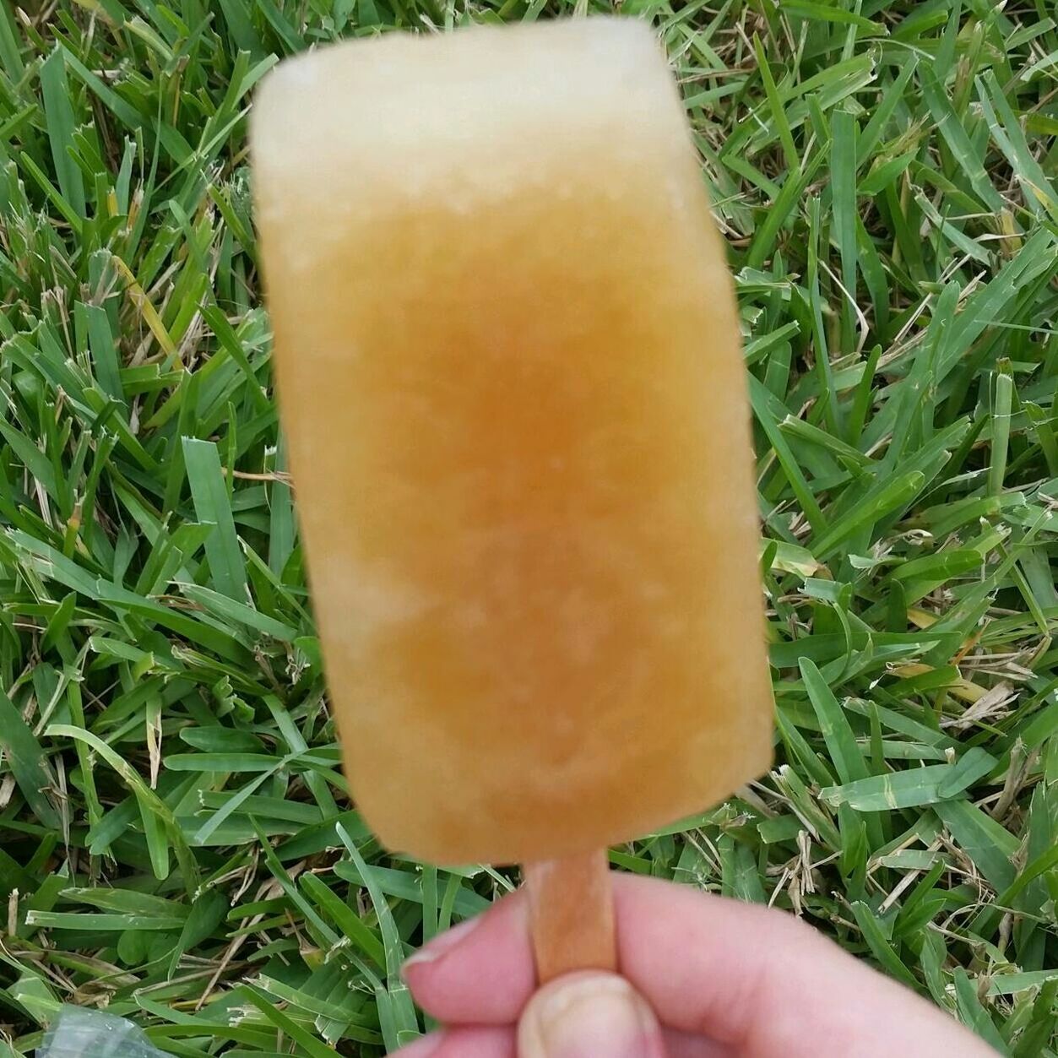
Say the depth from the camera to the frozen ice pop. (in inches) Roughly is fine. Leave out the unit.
7
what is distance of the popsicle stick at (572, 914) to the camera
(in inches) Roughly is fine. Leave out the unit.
8
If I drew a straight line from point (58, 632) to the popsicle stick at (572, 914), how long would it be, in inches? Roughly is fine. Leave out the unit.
4
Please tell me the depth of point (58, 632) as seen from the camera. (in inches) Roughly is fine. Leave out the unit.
11
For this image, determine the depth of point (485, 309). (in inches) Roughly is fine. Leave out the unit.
7
